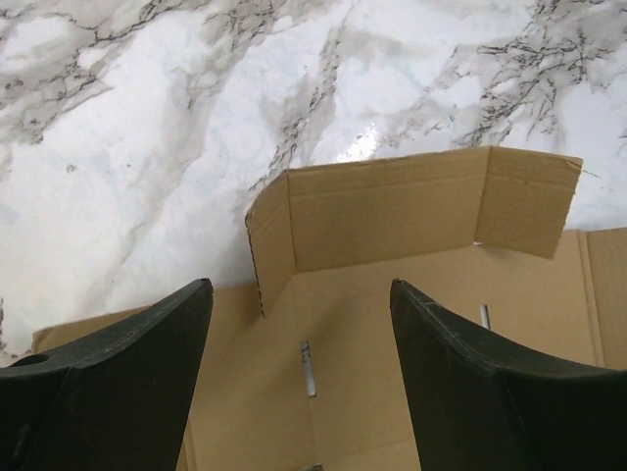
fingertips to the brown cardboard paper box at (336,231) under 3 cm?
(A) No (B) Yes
(A)

